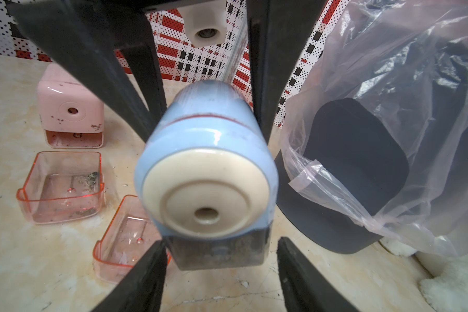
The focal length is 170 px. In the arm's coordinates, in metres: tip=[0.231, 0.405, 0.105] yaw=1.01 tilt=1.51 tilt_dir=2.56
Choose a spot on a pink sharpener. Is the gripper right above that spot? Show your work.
Pink sharpener: at (70, 110)
Where the gripper would land: (221, 253)
Error right in the image ≈ -0.166 m
Error up in the image ≈ 0.126 m
Image right, in the arm's axes = (cos(yaw), sin(yaw)) = (cos(1.01), sin(1.01)) = (0.532, 0.847)
Image up, in the arm's axes = (-sin(yaw), cos(yaw)) = (-0.847, 0.532)
Move = error right × image right + error up × image up = -0.166 × (0.532, 0.847) + 0.126 × (-0.847, 0.532) = (-0.195, -0.074) m
New position = tip + move = (0.231, 0.405) + (-0.195, -0.074) = (0.036, 0.331) m
Length of the move = √((-0.195)² + (-0.074)²) = 0.209 m
Lined up (within 0.02 m)? 0.209 ≥ 0.02, so no
